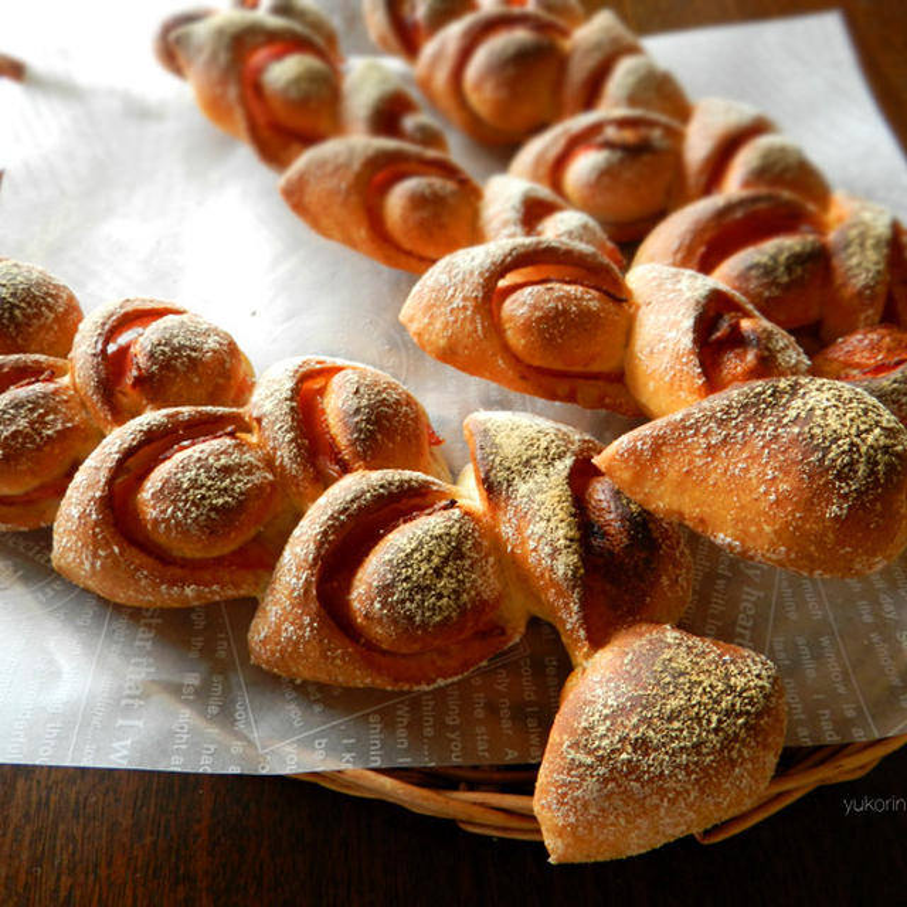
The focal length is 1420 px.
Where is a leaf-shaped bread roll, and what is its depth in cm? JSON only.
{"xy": [655, 743], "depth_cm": 24.9}
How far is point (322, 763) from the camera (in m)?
0.27
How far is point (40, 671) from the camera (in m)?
0.28
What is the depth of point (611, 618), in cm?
26.7
